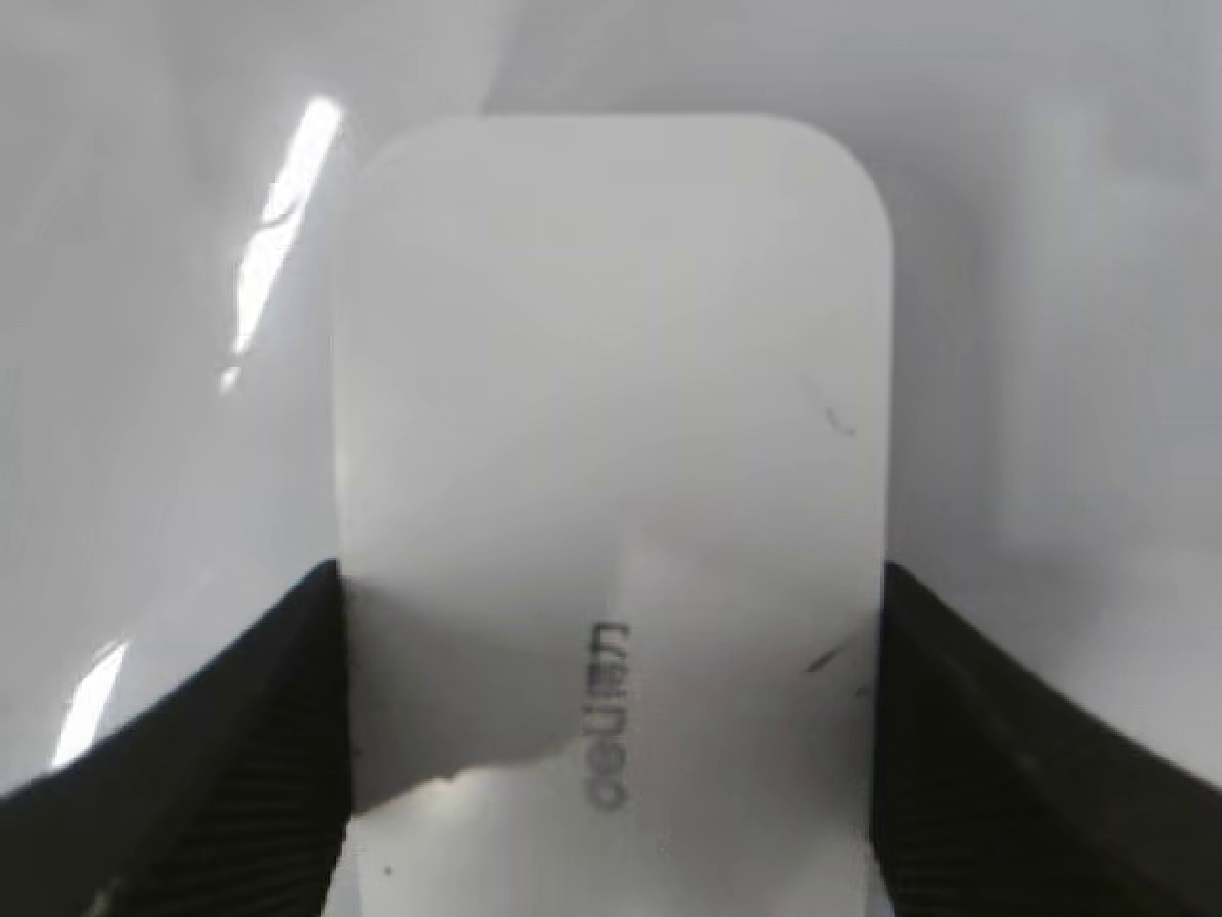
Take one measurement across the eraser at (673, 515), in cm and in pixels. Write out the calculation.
True size ≈ 6.0 cm
Edge pixels: (340, 515), (884, 515)
Apparent size = 884 − 340 = 544 px
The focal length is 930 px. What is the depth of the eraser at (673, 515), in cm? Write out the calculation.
Distance = focal length × true size / apparent size = 930 × 6.0 / 544 = 10.3 cm
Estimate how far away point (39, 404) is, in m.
0.16
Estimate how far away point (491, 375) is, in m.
0.10
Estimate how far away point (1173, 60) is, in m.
0.11
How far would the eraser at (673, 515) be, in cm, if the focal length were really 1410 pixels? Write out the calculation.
Distance = focal length × true size / apparent size = 1410 × 6.0 / 544 = 15.6 cm
